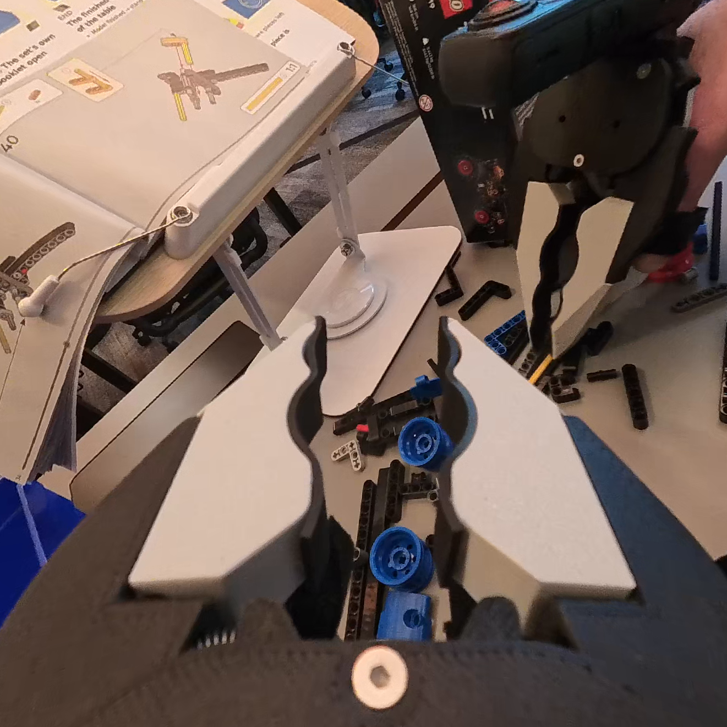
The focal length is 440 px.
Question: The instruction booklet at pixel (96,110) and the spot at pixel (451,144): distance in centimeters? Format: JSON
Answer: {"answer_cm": 24.0}

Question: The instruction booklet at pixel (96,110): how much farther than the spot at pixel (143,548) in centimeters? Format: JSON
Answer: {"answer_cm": 21.1}

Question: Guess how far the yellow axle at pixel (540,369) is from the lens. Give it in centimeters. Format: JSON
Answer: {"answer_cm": 27.9}

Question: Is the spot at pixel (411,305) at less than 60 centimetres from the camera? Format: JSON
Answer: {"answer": true}

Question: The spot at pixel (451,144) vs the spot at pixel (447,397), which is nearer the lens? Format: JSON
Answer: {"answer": "spot at pixel (447,397)"}

